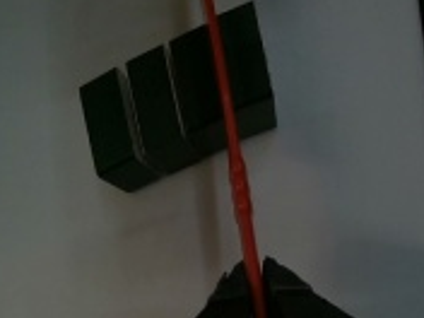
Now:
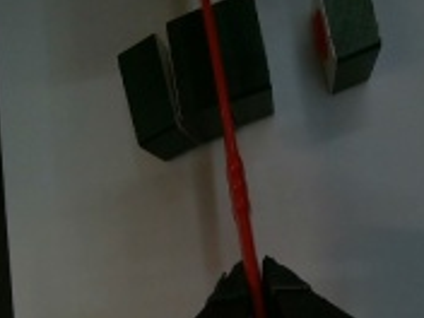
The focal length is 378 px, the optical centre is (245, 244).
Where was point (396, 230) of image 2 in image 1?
[359, 257]
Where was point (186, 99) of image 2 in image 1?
[146, 130]
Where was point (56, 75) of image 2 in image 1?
[25, 109]
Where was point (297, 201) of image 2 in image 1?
[261, 229]
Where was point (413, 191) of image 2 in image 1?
[375, 218]
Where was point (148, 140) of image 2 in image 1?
[108, 170]
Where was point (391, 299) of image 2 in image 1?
out of view
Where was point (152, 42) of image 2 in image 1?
[114, 75]
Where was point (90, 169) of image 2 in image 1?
[56, 201]
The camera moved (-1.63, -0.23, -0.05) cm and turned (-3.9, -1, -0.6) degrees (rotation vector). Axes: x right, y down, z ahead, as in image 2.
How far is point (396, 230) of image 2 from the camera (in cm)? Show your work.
Match in image 1: (359, 257)
Lens distortion: small
With the camera's turn undone = (359, 257) rotated by (3.9, 1, 0.6) degrees = (366, 232)
Parallax in x = 366 - 396 = -30 px
Pixels from centre = 366 - 245 = 121 px
Depth = (focal length * move right - pixels from centre * move ahead) / parallax = (378 * (-1.63) - 121 * (-0.05)) / (-30) = (-616.14 - (-6.05)) / (-30) = -610.09 / (-30) = 20.3 cm
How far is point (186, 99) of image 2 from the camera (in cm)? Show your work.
Match in image 1: (146, 130)
Lens distortion: small, but non-square pixels can throw off triangulation
Depth ≈ 18.1 cm
